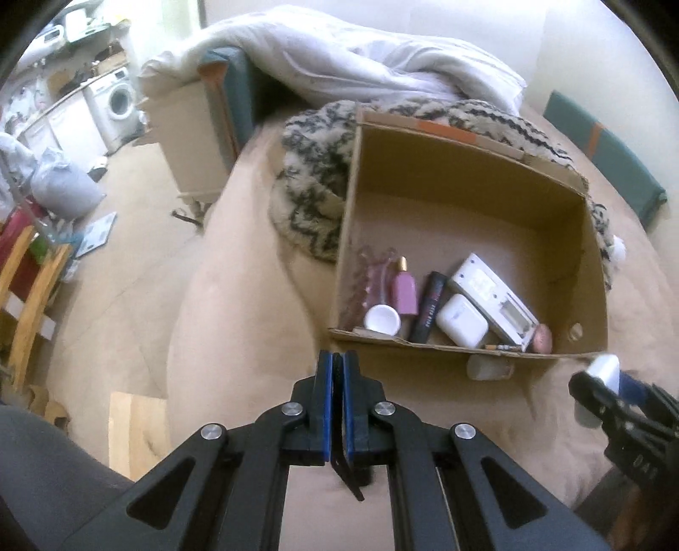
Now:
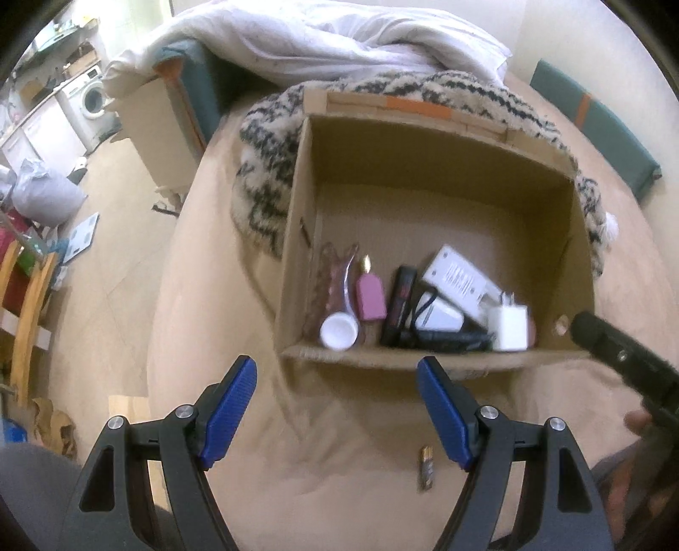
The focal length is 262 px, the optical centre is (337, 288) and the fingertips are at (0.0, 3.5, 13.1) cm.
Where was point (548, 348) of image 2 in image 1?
[564, 354]
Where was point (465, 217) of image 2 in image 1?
[489, 231]
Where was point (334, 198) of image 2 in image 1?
[372, 207]
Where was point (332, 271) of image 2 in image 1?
[370, 272]
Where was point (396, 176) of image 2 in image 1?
[429, 192]
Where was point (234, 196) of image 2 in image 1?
[273, 197]
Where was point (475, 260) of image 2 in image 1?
[497, 270]
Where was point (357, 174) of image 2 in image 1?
[395, 187]
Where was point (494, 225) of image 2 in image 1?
[514, 240]
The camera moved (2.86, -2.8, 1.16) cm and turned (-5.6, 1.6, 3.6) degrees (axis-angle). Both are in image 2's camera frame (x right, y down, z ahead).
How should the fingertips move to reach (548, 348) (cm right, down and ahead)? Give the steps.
Match in image 1: (564, 354)
Lens distortion: large, but it mostly cancels out here
Without the rotation = (564, 354) rotated by (5.6, -1.6, -3.6) degrees = (551, 313)
Shift in y = 313 - 348 = -35 px
Pixels from centre = 313 - 288 = 25 px
Depth = (focal length · move down - pixels from centre · move ahead) / shift = (262 · (-2.8) - 25 · 1.16) / (-35) = (-733.6 - 29) / (-35) = -762.6 / (-35) = 21.8 cm
Right of the camera ≈ 23.8 cm
Down from the camera ≈ 6.8 cm
From the fingertips = (right, down, depth) - fingertips = (23.8, 6.8, 21.8) - (0.0, 3.5, 13.1) = (23.8, 3.3, 8.7) cm
Between the fingers? no
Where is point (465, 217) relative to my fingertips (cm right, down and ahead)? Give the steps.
Match in image 1: (489, 231)
Lens distortion: too large to triangulate
Depth ≈ 26.8 cm
Right of the camera ≈ 14.8 cm
Down from the camera ≈ -8.2 cm
From the fingertips = (right, down, depth) - fingertips = (14.8, -8.2, 26.8) - (0.0, 3.5, 13.1) = (14.8, -11.7, 13.7) cm
Between the fingers? no
